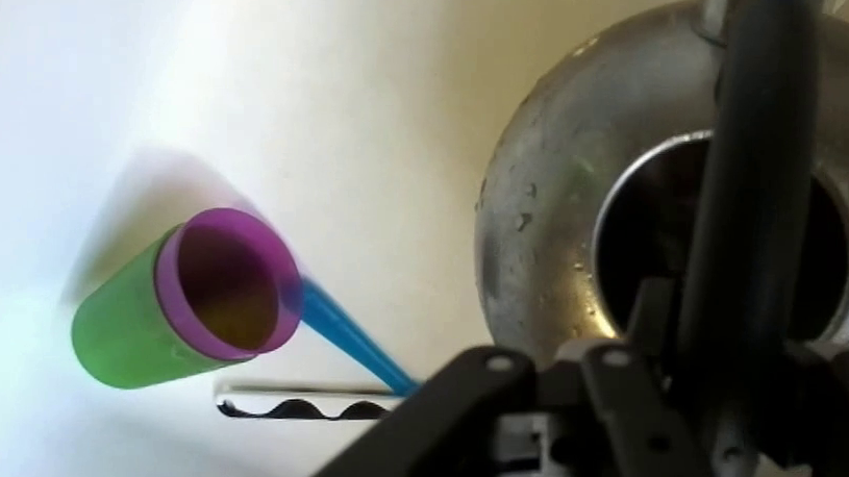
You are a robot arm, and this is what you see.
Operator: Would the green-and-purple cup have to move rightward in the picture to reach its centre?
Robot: yes
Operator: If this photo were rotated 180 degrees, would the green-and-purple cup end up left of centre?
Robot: no
